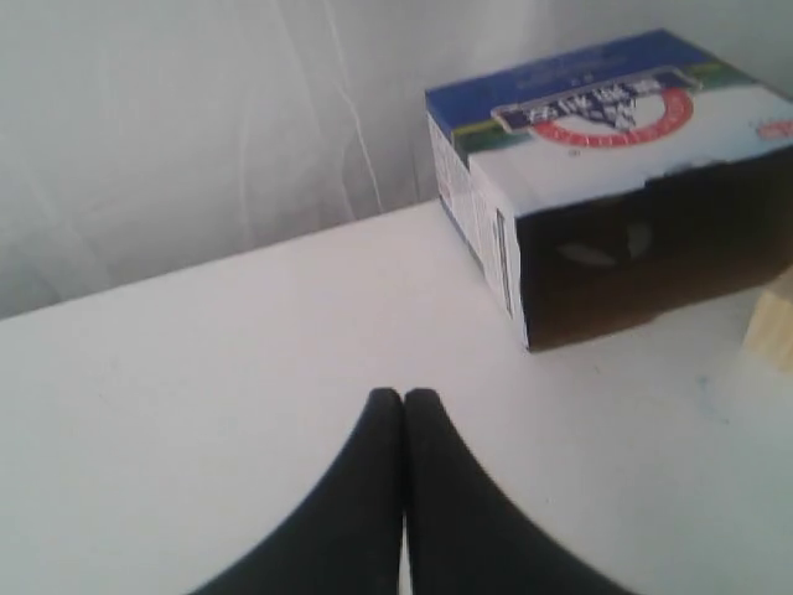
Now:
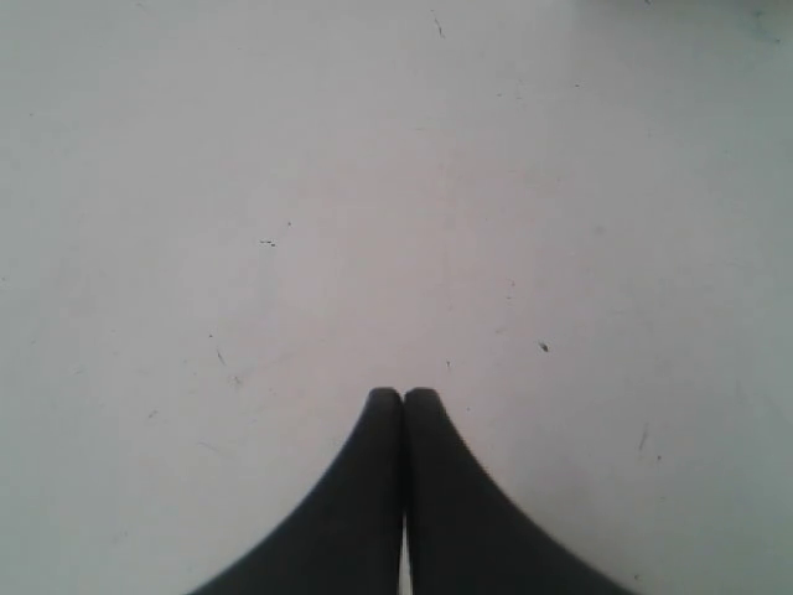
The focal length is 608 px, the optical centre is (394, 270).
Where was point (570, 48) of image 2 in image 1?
[536, 447]
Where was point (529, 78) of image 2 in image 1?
hidden
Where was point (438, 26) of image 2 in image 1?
hidden
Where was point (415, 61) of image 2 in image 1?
hidden
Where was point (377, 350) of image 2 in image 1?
out of view
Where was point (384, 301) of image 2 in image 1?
out of view
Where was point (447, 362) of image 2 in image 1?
out of view
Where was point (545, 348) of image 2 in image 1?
out of view
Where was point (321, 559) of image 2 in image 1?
on the gripper
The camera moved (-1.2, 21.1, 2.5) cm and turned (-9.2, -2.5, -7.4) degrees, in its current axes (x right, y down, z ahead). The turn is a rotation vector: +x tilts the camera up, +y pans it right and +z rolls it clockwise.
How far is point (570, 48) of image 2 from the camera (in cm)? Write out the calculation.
Same point in image 1: (536, 447)
Lens distortion: small
With the camera's turn undone = (536, 447) rotated by (9.2, 2.5, 7.4) degrees = (541, 364)
Shift in y = 364 - 48 = 316 px
Pixels from centre = 364 - 270 = 94 px
Depth = (focal length × move down - pixels from centre × move ahead) / shift = (608 × 21.1 - 94 × 2.5) / 316 = (12828.8 - 235) / 316 = 12593.8 / 316 = 39.9 cm
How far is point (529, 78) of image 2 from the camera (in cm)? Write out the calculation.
Same point in image 1: hidden, so can't triangulate
Depth ≈ 38.6 cm
